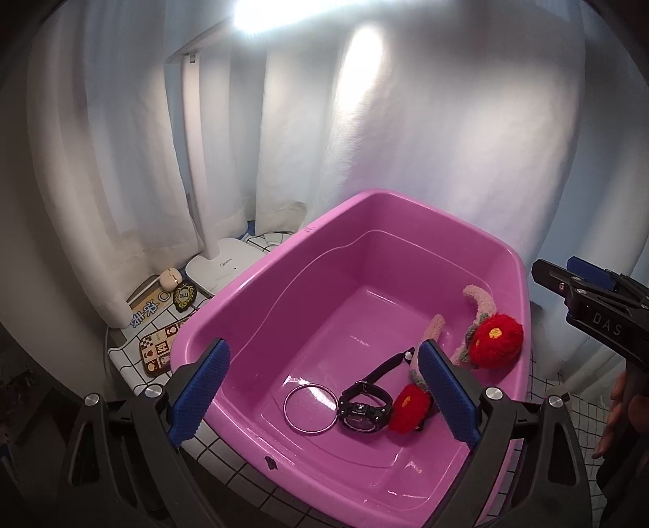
In this photo, of the black watch @ x=365, y=408 and the patterned card @ x=160, y=349, the one closer to the camera is the black watch.
In this photo, of the badge @ x=185, y=296 and the pink plastic basin @ x=283, y=248, the one closer to the camera is the pink plastic basin.
In this photo, of the spot at pixel x=217, y=126 and the spot at pixel x=331, y=133, the one closer to the camera is the spot at pixel x=331, y=133.
